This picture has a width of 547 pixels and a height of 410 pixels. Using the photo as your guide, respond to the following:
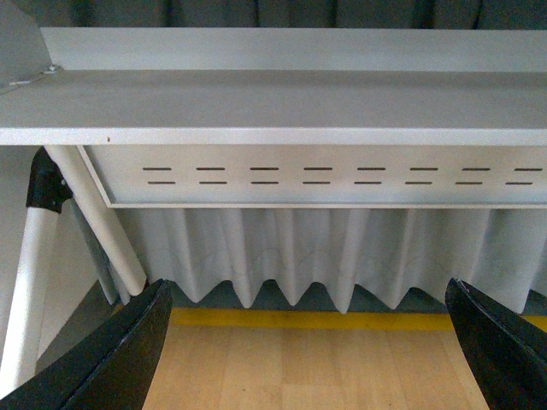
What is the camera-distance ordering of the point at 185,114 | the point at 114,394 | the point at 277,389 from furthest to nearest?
the point at 277,389 > the point at 185,114 > the point at 114,394

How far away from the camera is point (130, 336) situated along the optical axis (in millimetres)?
76

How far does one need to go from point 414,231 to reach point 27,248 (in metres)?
0.667

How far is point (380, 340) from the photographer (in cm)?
74.9

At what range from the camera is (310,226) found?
68.9 centimetres

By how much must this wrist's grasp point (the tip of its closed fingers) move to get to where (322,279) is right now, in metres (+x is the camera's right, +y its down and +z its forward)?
(0.102, 0.135, 0.665)

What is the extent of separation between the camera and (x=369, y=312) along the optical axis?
2.666ft

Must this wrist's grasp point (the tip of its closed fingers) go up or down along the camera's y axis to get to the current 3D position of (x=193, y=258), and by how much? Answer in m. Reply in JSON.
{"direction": "down", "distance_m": 0.082}

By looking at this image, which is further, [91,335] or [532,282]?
[532,282]

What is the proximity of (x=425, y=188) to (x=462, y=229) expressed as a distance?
141mm

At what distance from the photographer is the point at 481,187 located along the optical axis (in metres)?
0.577

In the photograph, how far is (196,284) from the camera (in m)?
0.755

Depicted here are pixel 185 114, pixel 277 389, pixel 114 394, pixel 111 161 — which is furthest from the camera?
pixel 277 389

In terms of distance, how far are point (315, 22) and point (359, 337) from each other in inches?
24.80

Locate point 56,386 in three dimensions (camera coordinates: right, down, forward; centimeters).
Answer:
(-4.0, 3.2, 6.2)

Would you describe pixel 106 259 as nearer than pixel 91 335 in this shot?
No

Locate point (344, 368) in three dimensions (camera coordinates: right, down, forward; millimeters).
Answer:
(145, 325, 696)

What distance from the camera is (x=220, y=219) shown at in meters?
0.720

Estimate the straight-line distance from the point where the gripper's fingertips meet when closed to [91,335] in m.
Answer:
0.056

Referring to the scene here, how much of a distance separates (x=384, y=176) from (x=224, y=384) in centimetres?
50.0

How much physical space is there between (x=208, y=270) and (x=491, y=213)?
1.947ft

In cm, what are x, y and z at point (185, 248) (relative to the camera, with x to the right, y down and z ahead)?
(-18.1, 7.8, 70.1)

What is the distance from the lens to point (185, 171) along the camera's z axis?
0.549 meters

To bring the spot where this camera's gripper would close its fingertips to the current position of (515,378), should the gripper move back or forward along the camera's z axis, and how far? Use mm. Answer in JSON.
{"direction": "back", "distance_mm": 28}

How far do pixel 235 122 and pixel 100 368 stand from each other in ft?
1.109

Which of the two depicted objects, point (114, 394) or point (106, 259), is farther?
point (106, 259)

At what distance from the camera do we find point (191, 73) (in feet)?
1.686
